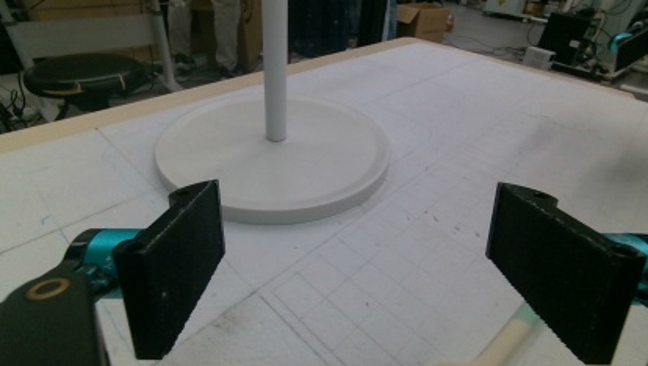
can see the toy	No.
pixel of the pale brush handle	(501, 344)
camera range to the spot at (545, 75)	564 millimeters.
the spot at (64, 177) distance to camera	264 millimeters.
